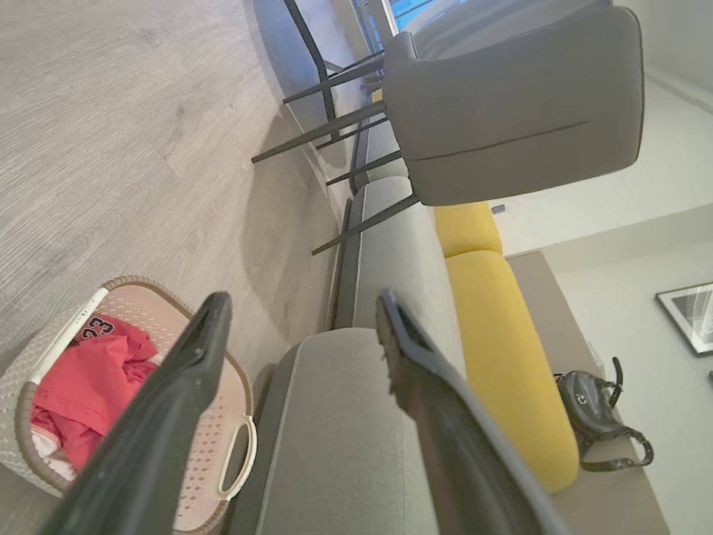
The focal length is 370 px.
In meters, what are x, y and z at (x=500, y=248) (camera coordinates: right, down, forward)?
(0.867, -0.120, 2.306)

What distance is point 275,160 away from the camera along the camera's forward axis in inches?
45.96

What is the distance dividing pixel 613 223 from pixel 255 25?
234.8cm

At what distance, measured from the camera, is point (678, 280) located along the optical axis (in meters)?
2.208

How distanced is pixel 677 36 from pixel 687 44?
11.3 centimetres

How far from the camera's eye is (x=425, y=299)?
3.851 ft

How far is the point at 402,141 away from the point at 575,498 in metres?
1.433

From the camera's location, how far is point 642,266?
2.360 meters

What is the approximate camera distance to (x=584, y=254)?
2469 mm

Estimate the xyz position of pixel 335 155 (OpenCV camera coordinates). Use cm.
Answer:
(-11.0, -56.6, 180.0)

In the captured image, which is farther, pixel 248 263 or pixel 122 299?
pixel 248 263

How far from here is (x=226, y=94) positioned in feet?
3.239

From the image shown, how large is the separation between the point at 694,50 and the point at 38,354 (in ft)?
14.050

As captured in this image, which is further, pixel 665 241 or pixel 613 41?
pixel 665 241

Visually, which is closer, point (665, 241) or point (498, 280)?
point (498, 280)

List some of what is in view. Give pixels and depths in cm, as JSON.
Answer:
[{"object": "dark bag", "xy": [597, 409], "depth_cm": 160.9}, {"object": "grey chair", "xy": [508, 105], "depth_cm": 87.4}]

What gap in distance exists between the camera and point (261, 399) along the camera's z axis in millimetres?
789

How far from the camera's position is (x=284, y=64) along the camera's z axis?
149.3 cm
